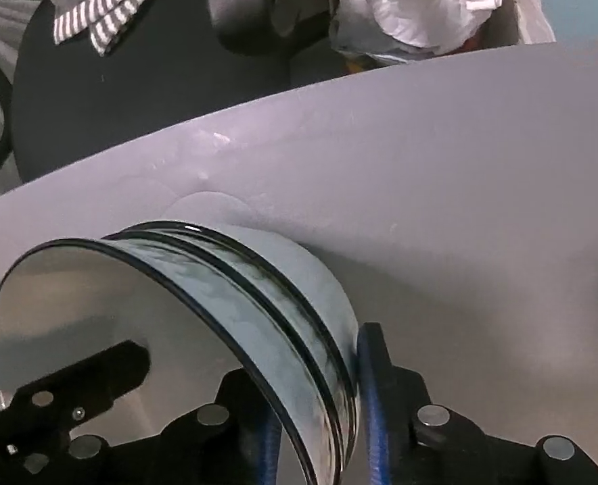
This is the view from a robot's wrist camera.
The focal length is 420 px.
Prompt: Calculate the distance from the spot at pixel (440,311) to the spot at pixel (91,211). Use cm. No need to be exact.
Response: 18

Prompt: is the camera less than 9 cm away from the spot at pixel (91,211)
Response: No

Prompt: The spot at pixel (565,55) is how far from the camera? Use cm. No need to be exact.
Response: 13

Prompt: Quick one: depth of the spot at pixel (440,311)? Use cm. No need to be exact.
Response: 15

